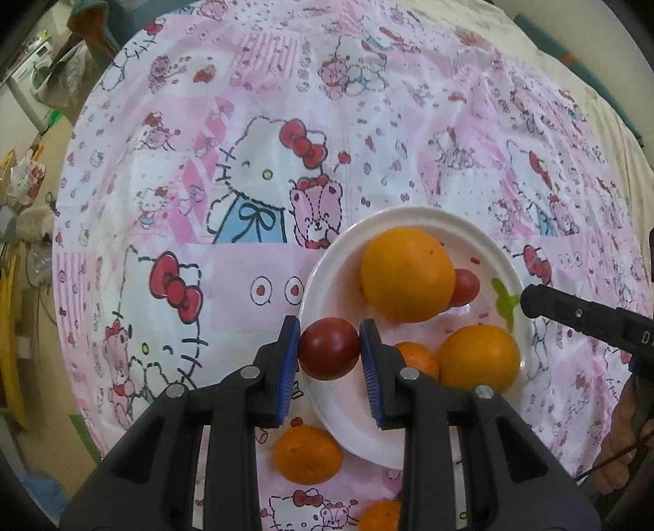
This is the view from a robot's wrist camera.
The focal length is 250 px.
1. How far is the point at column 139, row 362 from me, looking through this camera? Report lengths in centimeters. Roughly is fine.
Roughly 12 centimeters.
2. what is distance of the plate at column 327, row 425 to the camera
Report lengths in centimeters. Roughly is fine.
The camera is 13 centimeters from the plate at column 327, row 425.
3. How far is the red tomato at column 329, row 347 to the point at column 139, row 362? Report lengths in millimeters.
About 127 millimeters.
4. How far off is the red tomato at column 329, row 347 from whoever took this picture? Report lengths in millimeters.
Looks like 108 millimeters.
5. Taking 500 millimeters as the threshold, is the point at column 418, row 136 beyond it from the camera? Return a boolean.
False
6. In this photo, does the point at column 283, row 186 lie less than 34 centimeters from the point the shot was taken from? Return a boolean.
True
